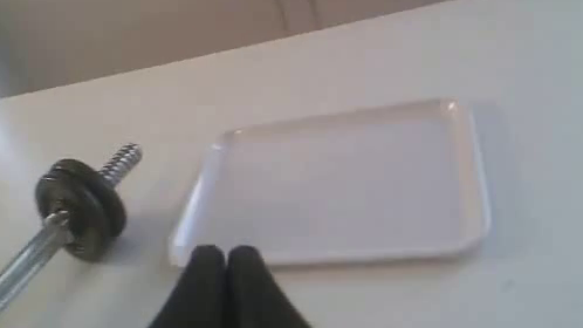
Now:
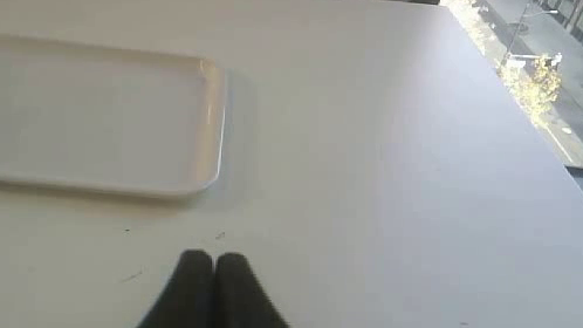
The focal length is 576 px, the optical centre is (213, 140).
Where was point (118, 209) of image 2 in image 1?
[407, 271]
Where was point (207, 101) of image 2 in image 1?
[457, 145]
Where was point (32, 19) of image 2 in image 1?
[274, 100]
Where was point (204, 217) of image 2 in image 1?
[489, 268]
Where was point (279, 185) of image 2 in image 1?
[557, 222]
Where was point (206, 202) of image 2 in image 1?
[487, 252]
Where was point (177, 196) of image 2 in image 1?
[457, 251]
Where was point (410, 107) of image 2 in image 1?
out of view
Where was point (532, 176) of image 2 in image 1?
out of view
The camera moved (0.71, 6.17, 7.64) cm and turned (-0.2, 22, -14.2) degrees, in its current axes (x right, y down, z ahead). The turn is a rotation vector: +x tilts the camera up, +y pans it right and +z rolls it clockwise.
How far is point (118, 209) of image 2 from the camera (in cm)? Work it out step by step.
Same point in image 1: (407, 271)
Lens distortion: small
Corrected for the turn = (407, 271) rotated by (0.2, -22, 14.2) degrees = (145, 279)
Parallax in y = 279 - 209 = 70 px
Pixels from centre = 279 - 140 = 139 px
Depth = (focal length * move down - pixels from centre * move ahead) / parallax = (576 * 6.17 - 139 * 7.64) / 70 = (3553.92 - 1061.96) / 70 = 2491.96 / 70 = 35.6 cm
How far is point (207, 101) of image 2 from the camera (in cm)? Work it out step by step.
Same point in image 1: (457, 145)
Lens distortion: small
Corrected for the turn = (457, 145) rotated by (0.2, -22, 14.2) degrees = (217, 172)
Parallax in y = 172 - 101 = 71 px
Pixels from centre = 172 - 140 = 32 px
Depth = (focal length * move down - pixels from centre * move ahead) / parallax = (576 * 6.17 - 32 * 7.64) / 71 = (3553.92 - 244.48) / 71 = 3309.44 / 71 = 46.6 cm
